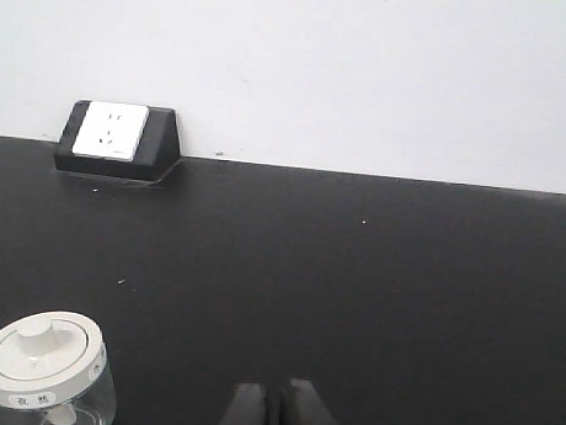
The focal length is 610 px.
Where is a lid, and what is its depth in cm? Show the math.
Pixel: (42, 360)
Edges: (30, 315), (52, 404)
Span in the image = sqrt((52 - 30)**2 + (404 - 315)**2) = 92 px
Real span ~ 6.2 cm
Distance = focal length * real span / span in the image = 610 * 6.2 / 92 = 41.1 cm
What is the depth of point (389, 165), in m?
0.821
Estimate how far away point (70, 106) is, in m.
0.896
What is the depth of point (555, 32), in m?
0.677
